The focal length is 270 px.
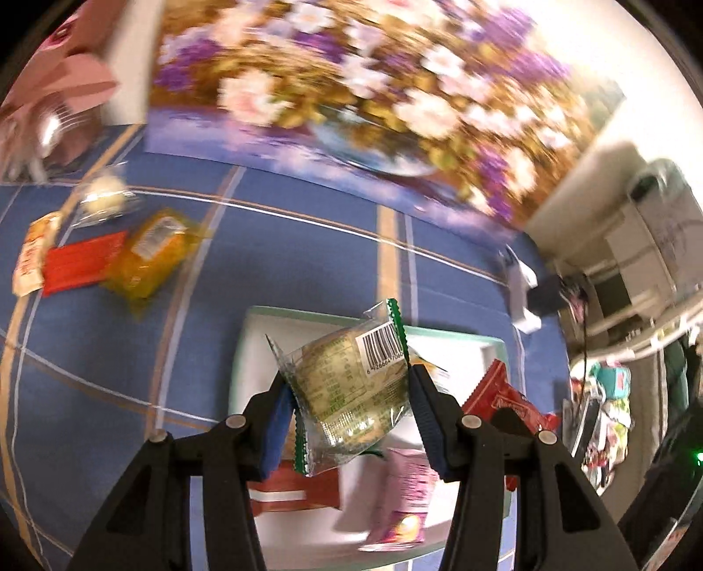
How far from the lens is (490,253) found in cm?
41.6

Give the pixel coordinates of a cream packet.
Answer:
[31, 259]

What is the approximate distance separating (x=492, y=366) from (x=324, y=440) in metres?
0.138

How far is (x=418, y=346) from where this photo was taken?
11.08 inches

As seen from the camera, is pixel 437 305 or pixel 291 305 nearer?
pixel 291 305

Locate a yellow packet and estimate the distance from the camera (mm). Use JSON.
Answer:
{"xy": [152, 259], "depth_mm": 178}

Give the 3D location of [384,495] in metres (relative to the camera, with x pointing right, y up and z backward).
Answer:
(0.030, -0.168, -0.190)

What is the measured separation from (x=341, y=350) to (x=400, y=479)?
6.18 inches

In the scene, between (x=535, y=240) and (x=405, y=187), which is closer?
(x=405, y=187)

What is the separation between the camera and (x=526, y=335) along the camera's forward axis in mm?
370

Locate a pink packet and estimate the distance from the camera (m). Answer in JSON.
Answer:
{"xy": [407, 496], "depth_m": 0.175}

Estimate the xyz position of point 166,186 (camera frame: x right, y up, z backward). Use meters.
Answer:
(-0.223, 0.141, -0.251)

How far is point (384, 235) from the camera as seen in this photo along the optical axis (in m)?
0.335

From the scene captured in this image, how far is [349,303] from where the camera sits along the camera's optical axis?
0.277 meters

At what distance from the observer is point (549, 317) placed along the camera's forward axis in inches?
16.76

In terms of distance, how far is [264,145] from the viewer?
0.280 m

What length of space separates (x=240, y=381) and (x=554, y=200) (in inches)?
24.98

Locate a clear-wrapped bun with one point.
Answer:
(103,198)

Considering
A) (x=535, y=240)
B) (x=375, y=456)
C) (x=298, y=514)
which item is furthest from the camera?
(x=535, y=240)

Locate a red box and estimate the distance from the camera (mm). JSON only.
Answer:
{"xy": [295, 488], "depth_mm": 164}

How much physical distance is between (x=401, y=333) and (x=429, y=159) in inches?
10.74

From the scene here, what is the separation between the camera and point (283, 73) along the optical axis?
0.208 m

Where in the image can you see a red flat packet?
(79,268)
